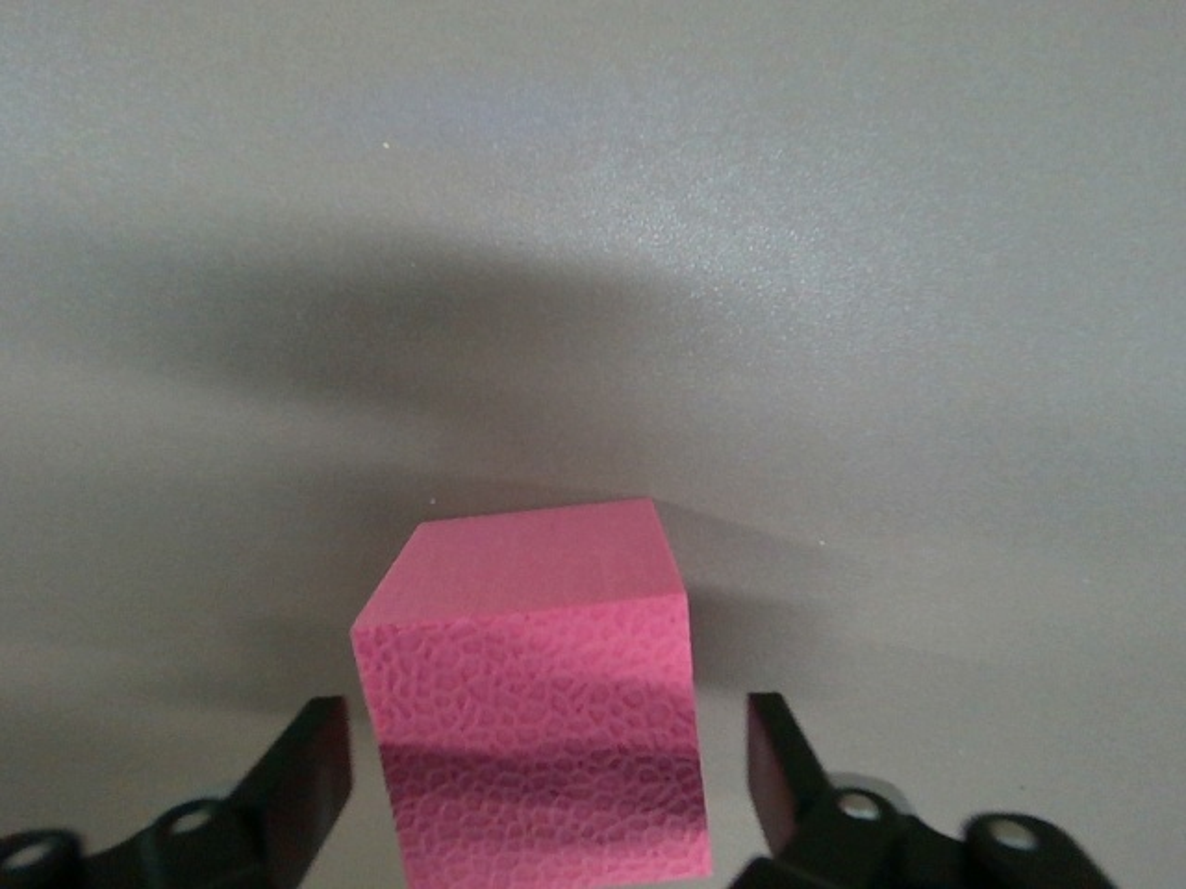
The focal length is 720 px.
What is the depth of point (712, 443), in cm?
17.7
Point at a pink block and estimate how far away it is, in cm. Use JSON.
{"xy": [525, 656], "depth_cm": 12.7}
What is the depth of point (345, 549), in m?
0.18
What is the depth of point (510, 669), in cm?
12.8
